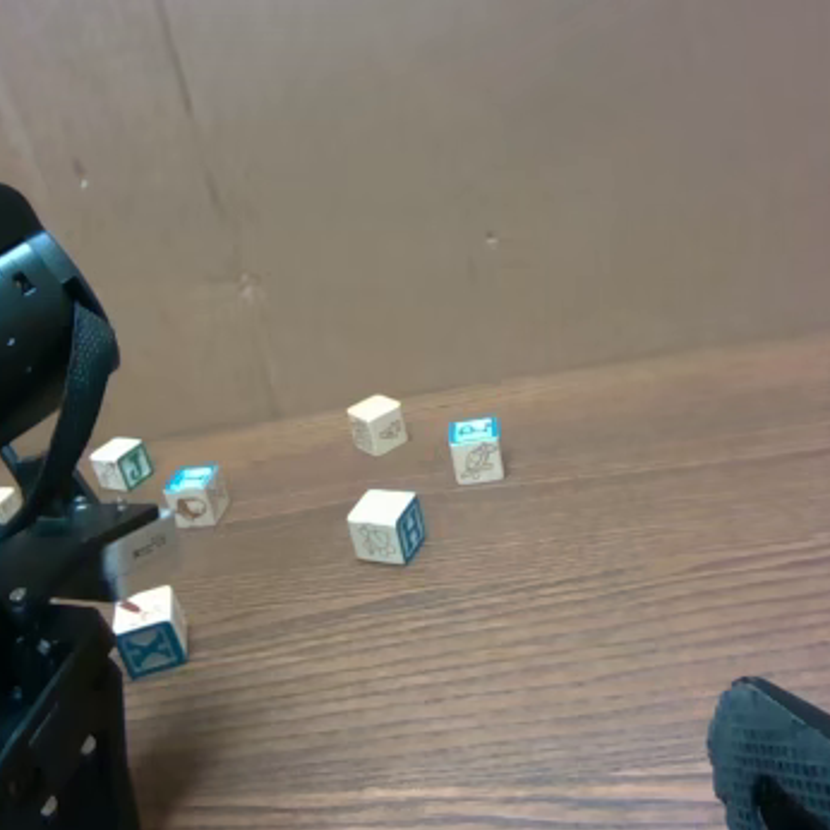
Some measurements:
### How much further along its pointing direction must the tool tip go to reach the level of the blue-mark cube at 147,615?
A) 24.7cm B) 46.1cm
A

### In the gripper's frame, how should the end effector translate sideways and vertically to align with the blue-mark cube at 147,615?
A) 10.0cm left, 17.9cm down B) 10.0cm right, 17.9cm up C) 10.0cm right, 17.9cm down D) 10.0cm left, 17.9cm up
A

